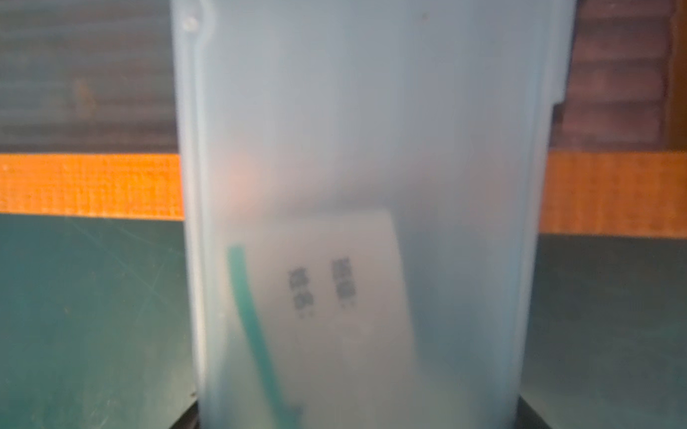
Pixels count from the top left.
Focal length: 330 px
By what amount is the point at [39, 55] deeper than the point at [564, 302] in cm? 2.2
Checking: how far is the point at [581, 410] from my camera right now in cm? 10.9
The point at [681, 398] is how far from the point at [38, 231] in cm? 24.8
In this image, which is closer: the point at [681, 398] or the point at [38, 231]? point at [681, 398]
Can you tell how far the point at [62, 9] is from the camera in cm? 13.0
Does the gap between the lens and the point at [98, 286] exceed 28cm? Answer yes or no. No.
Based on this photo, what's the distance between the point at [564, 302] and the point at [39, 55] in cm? 21.1
